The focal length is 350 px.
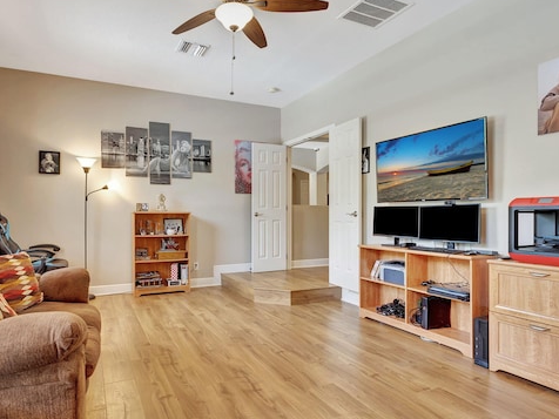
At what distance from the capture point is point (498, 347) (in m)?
2.60

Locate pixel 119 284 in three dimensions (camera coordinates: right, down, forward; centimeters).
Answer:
(-227, 106, 473)

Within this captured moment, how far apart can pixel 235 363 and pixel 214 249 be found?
9.85 feet

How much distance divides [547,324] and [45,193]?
5197 millimetres

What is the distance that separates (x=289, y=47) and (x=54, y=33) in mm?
2397

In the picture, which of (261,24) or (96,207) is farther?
(96,207)

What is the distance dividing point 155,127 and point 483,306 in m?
4.47

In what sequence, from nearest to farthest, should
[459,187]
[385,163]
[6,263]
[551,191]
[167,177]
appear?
[6,263]
[551,191]
[459,187]
[385,163]
[167,177]

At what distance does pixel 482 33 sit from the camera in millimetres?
3157

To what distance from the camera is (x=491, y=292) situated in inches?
105

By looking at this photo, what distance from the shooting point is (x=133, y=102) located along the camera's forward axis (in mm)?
4894

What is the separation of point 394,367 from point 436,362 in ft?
1.25

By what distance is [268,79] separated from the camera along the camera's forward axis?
4777 mm

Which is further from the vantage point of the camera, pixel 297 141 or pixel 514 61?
pixel 297 141

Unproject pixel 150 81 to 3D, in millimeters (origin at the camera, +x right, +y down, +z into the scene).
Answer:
(-1773, -1749, 4704)

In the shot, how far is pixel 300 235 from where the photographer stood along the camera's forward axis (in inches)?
250

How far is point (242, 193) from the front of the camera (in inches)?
225

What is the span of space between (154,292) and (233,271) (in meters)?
1.31

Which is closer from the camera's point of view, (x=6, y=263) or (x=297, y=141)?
(x=6, y=263)

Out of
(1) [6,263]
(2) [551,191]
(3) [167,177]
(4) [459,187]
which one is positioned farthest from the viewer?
(3) [167,177]

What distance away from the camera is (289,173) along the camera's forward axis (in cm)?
598

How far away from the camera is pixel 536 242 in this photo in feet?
8.59

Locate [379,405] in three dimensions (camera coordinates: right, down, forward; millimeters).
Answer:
(570, 1136, 2073)
